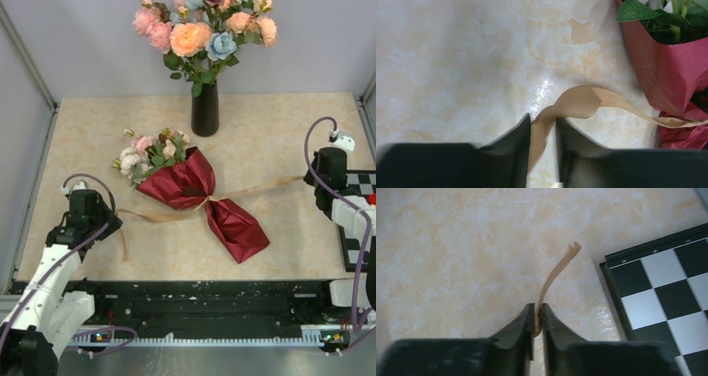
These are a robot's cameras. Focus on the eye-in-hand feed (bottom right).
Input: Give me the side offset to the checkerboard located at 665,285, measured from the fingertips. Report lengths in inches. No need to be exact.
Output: Should be 5 in to the right.
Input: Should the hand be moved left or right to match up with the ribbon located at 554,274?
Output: Right for the ribbon located at 554,274.
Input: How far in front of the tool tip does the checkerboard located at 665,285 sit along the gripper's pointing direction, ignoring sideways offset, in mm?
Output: 33 mm more.
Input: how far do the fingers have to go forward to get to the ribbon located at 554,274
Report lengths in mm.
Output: 83 mm in the pointing direction.
